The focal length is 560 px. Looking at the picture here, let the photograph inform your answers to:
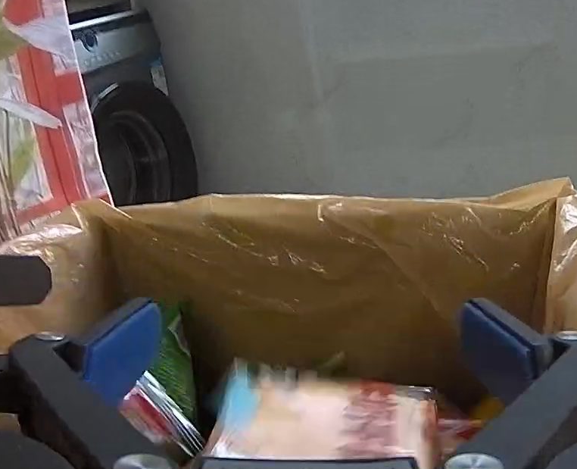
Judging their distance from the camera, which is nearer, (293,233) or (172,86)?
(293,233)

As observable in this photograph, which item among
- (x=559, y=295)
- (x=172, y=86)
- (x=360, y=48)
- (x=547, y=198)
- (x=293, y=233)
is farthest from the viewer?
(x=172, y=86)

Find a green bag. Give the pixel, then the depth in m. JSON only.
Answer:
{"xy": [176, 363], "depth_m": 0.323}

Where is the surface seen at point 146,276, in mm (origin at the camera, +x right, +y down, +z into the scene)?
(-90, 28, 351)

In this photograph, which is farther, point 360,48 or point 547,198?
point 360,48

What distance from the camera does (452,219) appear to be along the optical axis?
0.265 meters

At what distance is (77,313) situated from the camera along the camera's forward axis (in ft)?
1.094

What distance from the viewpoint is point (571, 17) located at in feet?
3.607

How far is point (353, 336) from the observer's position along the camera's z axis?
307mm

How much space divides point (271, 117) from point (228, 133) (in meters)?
0.131

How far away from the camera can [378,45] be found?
126.7 centimetres

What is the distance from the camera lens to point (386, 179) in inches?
55.61

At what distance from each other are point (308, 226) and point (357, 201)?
29mm

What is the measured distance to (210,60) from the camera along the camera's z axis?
4.608 feet

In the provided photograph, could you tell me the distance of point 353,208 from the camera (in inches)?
11.45

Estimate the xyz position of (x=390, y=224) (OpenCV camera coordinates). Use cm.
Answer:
(5.1, -0.5, 28.0)

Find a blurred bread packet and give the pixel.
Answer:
[327,416]

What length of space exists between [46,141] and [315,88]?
2.567 feet

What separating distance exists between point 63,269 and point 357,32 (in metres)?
1.105
